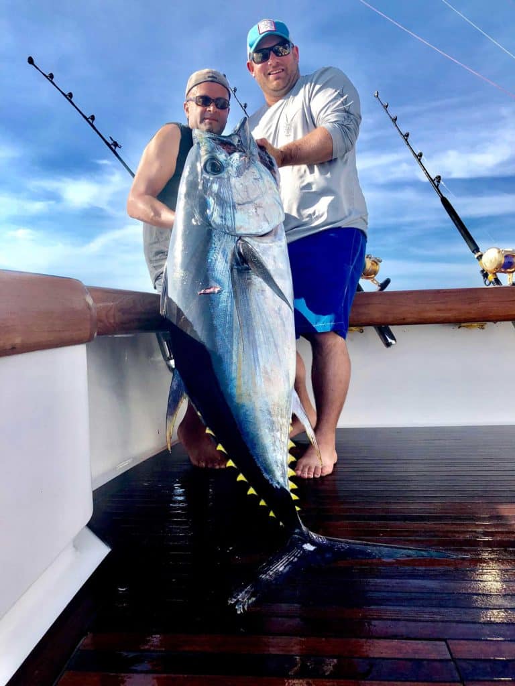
(1) How far does the black sunglasses at (208, 101) extend at its longest? [m]
Solution: 0.16 m
(2) which one is more distant the black sunglasses at (208, 101) or the second fishing rod at (444, 200)
Solution: the second fishing rod
